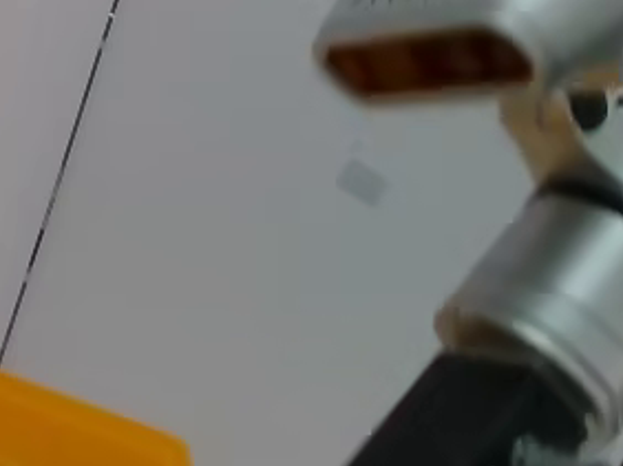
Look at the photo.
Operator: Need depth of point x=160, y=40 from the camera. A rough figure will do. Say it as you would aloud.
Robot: eighty-nine centimetres
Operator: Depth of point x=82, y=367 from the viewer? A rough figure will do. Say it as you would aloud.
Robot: eighty-nine centimetres
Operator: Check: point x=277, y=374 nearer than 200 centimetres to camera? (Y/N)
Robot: Y
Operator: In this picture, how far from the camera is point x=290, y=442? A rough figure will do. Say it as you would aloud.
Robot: eighty-five centimetres
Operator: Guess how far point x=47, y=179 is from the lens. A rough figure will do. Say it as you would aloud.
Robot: eighty-nine centimetres
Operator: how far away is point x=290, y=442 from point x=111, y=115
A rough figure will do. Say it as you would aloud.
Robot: twenty-five centimetres
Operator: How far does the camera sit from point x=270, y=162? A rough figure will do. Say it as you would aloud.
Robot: eighty-seven centimetres
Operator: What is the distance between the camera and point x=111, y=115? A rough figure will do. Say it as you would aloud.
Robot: eighty-nine centimetres
